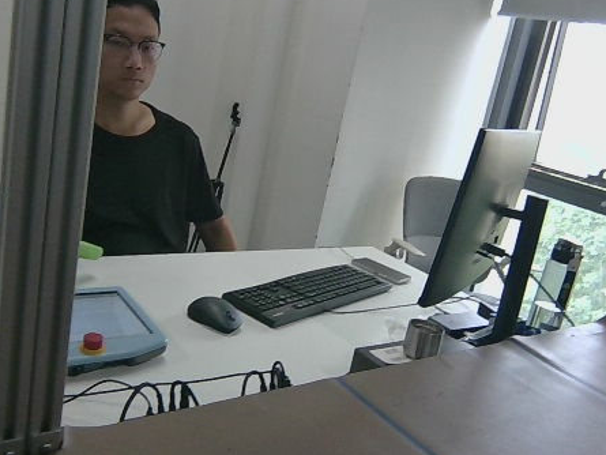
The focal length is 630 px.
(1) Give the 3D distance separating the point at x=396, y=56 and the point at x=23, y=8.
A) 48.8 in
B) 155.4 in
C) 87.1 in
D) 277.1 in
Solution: C) 87.1 in
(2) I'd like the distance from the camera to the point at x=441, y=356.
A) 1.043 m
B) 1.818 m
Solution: A) 1.043 m
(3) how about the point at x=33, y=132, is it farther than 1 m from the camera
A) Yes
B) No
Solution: B) No
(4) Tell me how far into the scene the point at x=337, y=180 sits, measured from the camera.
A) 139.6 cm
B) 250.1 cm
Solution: B) 250.1 cm
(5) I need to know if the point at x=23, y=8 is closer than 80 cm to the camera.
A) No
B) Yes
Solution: B) Yes
